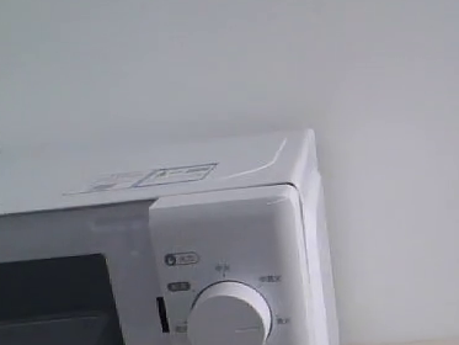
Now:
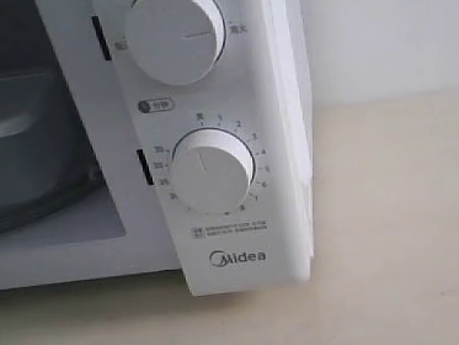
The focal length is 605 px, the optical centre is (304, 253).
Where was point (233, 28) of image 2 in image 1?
[278, 320]
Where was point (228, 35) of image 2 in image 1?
[273, 325]
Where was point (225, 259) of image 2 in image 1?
out of view
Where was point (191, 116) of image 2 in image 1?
out of view
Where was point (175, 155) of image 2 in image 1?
out of view
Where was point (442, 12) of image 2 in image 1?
[458, 270]
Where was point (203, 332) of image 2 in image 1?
out of view
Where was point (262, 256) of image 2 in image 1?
out of view
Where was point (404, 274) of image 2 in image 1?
out of view
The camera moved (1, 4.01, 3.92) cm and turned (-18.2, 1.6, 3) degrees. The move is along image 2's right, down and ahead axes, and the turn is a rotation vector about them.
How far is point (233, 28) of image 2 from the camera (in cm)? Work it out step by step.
In image 1: (278, 320)
Lens distortion: small
With the camera's turn undone = (278, 320) rotated by (18.2, -1.6, -3) degrees = (259, 128)
Disparity in y = 128 - 28 = 100 px
Pixels from centre = 128 - 253 = -125 px
Depth = (focal length * move down - pixels from centre * move ahead) / disparity = (605 * 4.01 - (-125) * 3.92) / 100 = (2426.05 - (-490)) / 100 = 2916.05 / 100 = 29.2 cm
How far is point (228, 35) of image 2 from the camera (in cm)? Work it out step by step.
In image 1: (273, 325)
Lens distortion: small
With the camera's turn undone = (273, 325) rotated by (18.2, -1.6, -3) degrees = (254, 133)
Disparity in y = 133 - 35 = 98 px
Pixels from centre = 133 - 253 = -120 px
Depth = (focal length * move down - pixels from centre * move ahead) / disparity = (605 * 4.01 - (-120) * 3.92) / 98 = (2426.05 - (-470.4)) / 98 = 2896.45 / 98 = 29.6 cm
